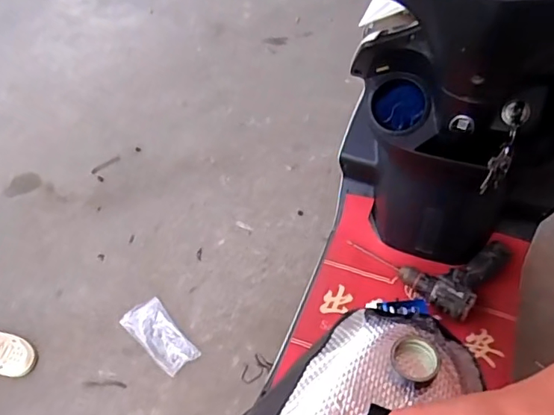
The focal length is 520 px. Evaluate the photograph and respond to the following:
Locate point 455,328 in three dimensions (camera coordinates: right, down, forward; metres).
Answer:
(0.338, 0.229, 0.977)

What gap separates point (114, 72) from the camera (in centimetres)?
191.1

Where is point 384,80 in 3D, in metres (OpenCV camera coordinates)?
(0.177, -0.208, 0.852)

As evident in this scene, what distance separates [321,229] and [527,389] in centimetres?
128.7

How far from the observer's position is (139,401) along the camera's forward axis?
4.150ft

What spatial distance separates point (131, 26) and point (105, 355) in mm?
1297

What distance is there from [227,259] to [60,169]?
0.622 meters

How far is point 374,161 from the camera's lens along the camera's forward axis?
1.088 m

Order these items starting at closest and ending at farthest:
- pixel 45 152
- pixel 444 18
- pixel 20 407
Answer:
1. pixel 444 18
2. pixel 20 407
3. pixel 45 152

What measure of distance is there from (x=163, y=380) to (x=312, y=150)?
85.6 centimetres

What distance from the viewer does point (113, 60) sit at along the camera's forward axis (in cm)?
194.7

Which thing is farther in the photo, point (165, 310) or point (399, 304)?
point (165, 310)

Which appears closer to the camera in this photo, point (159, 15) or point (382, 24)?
point (382, 24)

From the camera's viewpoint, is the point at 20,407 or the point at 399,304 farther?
the point at 20,407

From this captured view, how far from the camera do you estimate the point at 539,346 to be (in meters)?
1.253

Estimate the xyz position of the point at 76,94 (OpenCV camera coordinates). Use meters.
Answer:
(-0.703, -0.396, 1.813)

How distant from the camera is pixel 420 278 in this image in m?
1.013

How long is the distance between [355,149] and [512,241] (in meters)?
0.370

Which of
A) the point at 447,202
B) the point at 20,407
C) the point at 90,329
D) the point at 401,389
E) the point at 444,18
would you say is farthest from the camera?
the point at 90,329

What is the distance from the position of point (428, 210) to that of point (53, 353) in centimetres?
98.2

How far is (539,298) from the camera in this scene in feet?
4.175

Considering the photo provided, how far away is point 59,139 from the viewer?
5.589 feet

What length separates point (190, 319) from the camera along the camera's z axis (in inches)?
54.92
